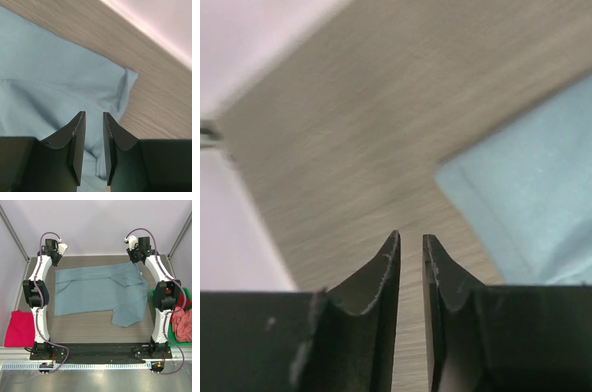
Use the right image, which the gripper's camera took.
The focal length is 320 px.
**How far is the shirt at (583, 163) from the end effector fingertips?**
about 14.1 cm

